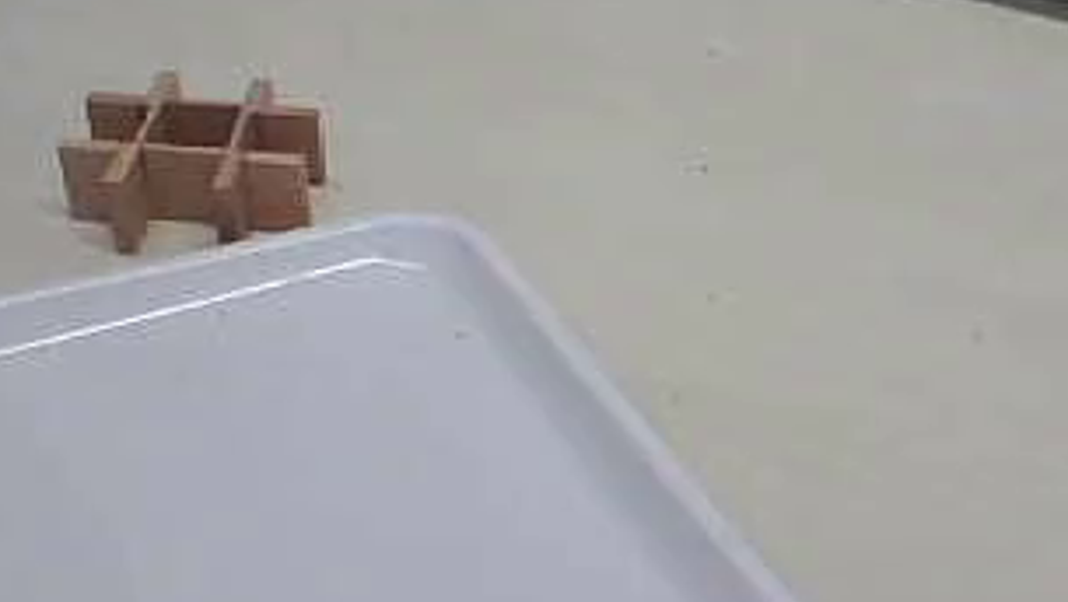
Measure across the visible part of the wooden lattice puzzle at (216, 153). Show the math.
Physical span: about 8.2 cm
Edges: (60, 170), (325, 142)
Apparent span = sqrt((325 - 60)^2 + (170 - 142)^2) = 266 px
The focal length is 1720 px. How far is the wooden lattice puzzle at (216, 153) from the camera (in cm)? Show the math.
Distance = focal length * physical span / apparent span = 1720 * 8.2 / 266 = 53.0 cm
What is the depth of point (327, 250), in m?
0.518
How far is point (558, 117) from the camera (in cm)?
60.9
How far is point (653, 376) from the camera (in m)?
0.478
